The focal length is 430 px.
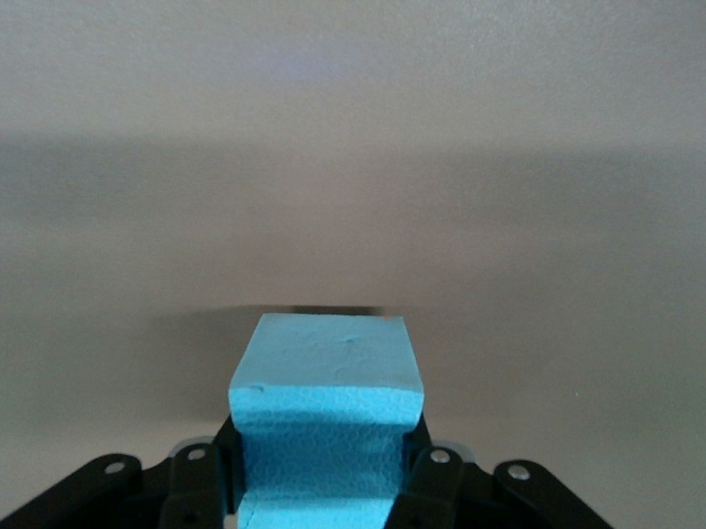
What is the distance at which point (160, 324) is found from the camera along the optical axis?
0.193 meters

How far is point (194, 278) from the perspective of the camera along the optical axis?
184mm

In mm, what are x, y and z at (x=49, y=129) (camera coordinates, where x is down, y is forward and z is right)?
(-52, 157, -114)

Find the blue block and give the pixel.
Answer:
[328, 424]

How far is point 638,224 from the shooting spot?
0.601 ft

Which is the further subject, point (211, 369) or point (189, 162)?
point (211, 369)

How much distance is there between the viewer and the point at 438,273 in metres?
0.180

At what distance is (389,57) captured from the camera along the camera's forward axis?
151 millimetres

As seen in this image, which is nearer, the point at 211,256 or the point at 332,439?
the point at 332,439

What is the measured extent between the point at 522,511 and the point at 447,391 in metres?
0.107

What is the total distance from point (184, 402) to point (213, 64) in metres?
0.155

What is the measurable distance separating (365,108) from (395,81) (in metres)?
0.014

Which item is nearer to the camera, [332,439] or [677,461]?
[332,439]

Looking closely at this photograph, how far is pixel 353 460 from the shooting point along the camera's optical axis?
132mm

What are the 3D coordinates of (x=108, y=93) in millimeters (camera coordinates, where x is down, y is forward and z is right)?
(-64, 153, -90)

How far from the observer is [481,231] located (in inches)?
6.90

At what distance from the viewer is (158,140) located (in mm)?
161

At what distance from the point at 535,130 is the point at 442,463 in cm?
12.6
